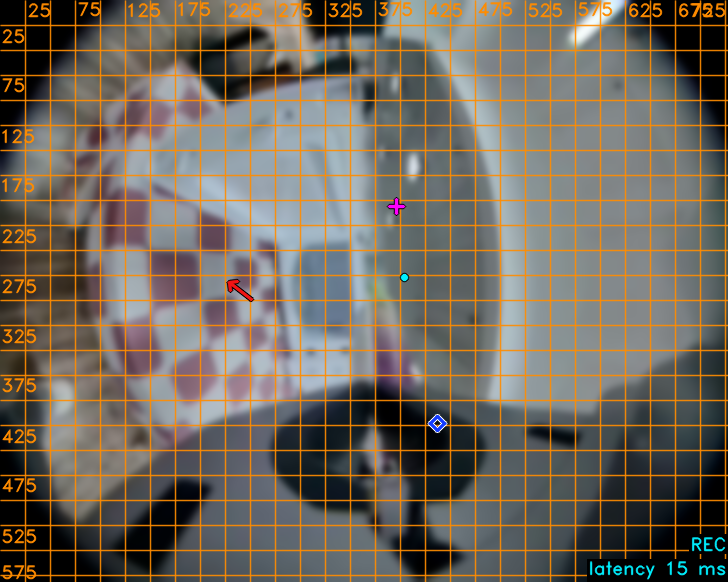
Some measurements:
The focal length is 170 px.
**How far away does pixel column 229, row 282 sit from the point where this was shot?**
About 27cm

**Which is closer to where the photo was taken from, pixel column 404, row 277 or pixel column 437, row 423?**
Pixel column 437, row 423

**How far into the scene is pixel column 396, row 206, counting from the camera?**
About 510cm

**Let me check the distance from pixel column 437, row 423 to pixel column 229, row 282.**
About 37cm

